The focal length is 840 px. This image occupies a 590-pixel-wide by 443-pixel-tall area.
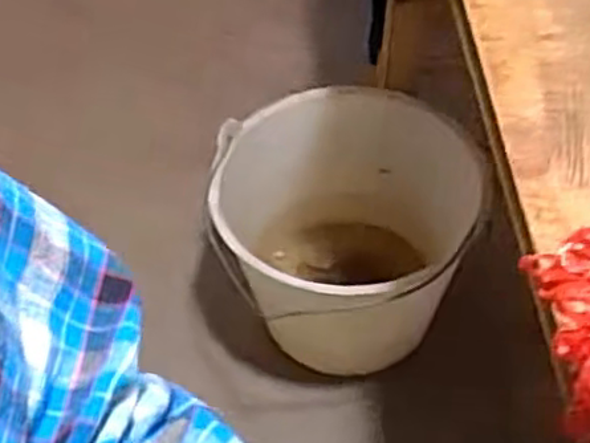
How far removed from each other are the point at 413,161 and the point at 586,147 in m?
0.61

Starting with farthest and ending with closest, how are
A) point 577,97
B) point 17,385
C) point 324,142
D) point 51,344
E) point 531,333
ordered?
point 324,142, point 531,333, point 577,97, point 51,344, point 17,385

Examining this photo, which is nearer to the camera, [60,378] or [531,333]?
[60,378]

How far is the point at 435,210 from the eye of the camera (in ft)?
3.59

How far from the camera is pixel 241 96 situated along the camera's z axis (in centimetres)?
164.1

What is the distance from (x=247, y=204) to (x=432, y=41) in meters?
0.34

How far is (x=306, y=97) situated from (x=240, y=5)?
67.7cm

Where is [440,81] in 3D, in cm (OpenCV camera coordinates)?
(19.2, -18.4, 110.8)

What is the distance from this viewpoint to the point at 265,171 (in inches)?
46.48

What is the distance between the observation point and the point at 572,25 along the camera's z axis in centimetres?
54.4

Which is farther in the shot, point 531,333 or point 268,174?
point 268,174

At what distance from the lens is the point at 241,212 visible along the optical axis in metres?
1.22

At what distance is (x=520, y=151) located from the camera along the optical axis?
47.5 centimetres

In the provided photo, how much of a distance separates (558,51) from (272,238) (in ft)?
2.31

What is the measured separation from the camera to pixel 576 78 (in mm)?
512

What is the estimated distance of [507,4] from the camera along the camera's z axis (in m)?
0.56

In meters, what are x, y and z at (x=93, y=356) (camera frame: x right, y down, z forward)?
(-0.067, 0.045, 0.277)

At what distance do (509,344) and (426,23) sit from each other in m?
0.42

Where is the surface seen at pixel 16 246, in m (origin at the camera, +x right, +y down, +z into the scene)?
(-0.087, 0.008, 0.261)

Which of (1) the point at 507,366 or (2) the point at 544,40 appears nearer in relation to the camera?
(2) the point at 544,40

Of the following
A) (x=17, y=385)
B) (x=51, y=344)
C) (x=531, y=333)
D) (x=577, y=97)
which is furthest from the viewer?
(x=531, y=333)

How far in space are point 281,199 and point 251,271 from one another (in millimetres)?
335

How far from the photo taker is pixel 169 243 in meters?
1.19
